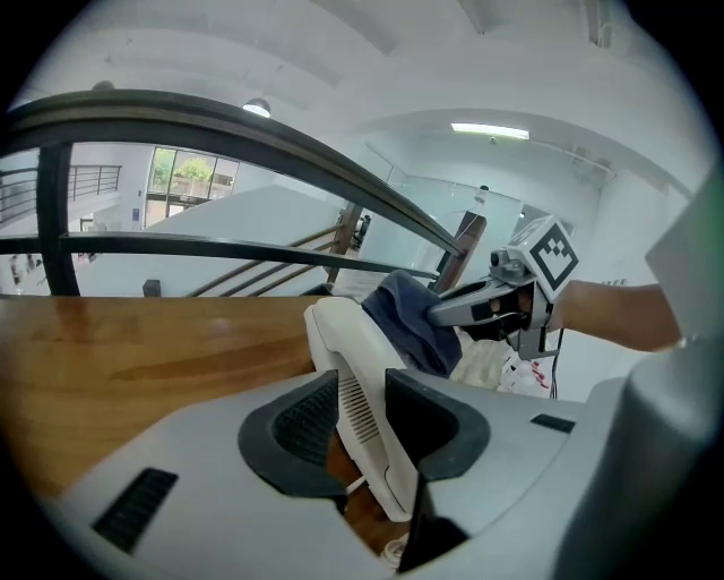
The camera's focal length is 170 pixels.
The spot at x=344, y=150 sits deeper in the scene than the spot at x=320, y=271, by 0.70 meters.
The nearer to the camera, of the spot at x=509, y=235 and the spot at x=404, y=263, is the spot at x=509, y=235.
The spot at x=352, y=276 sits 3.48 meters from the camera.
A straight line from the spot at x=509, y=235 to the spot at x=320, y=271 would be 3.55 meters long.
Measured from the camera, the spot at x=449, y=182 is 3.36 meters away.
